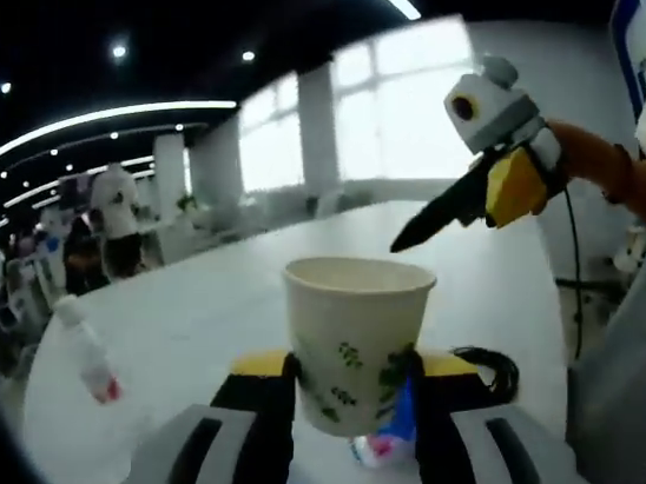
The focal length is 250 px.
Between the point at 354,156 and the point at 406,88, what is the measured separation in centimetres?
98.2

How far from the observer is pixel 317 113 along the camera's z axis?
2.894 m

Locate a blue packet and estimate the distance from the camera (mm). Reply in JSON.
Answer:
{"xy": [402, 416], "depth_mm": 175}

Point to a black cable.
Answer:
(482, 369)

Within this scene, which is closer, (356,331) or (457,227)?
(356,331)

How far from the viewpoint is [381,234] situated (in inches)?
37.57

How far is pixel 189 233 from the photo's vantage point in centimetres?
274.5

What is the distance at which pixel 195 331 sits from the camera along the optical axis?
40.3 centimetres

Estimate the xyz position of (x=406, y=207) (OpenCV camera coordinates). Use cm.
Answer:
(55.1, -23.1, 159.9)

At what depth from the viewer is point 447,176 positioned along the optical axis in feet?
6.827

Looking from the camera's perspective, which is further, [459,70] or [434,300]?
[459,70]

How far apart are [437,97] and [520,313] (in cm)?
230.2

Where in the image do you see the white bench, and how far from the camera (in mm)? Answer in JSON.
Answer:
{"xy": [199, 324], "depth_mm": 429}

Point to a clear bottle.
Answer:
(87, 353)

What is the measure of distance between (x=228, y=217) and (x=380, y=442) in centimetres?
308.3

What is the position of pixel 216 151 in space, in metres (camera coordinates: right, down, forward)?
(-2.358, -1.956, 4.860)

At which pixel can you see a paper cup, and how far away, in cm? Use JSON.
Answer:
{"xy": [356, 342], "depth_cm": 8.1}

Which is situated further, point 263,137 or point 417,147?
point 263,137

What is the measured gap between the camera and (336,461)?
162 millimetres

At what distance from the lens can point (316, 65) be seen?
2.702 m

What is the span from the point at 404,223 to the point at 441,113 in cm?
155.7

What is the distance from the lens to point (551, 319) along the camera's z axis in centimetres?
26.8
